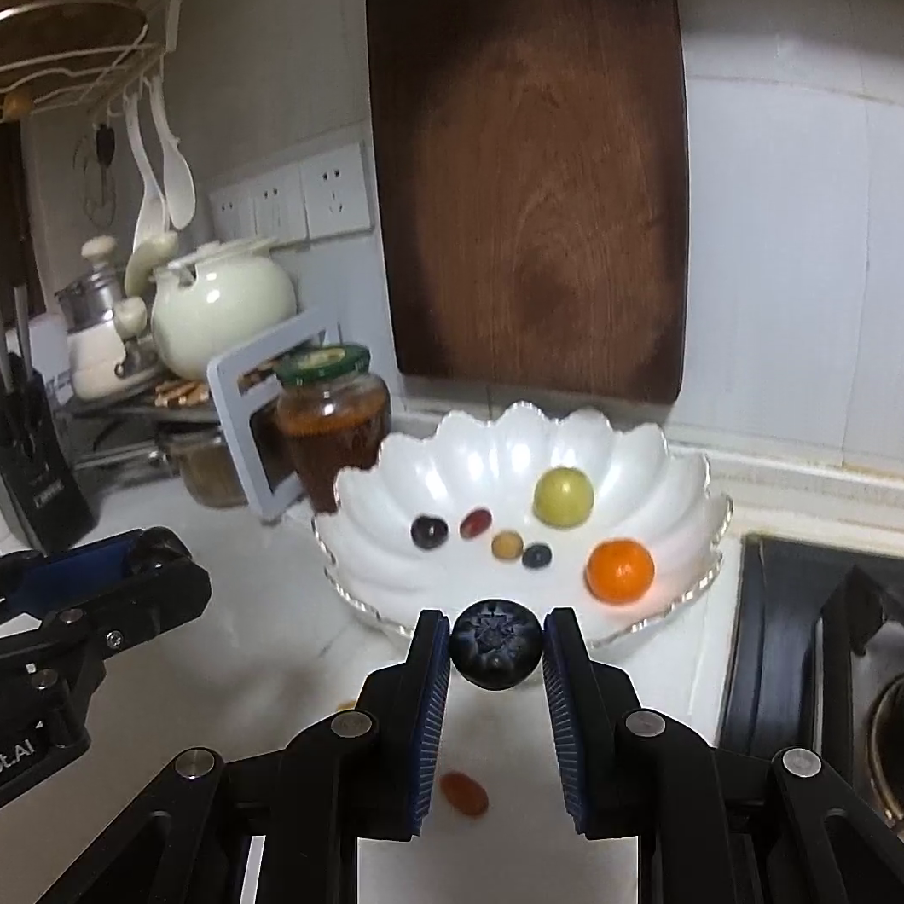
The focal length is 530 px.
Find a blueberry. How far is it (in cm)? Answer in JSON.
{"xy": [495, 636], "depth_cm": 11.4}
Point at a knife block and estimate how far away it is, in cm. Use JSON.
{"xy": [54, 513], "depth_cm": 44.0}
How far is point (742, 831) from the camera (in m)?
0.06
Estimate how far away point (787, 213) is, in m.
0.31
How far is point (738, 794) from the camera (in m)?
0.06
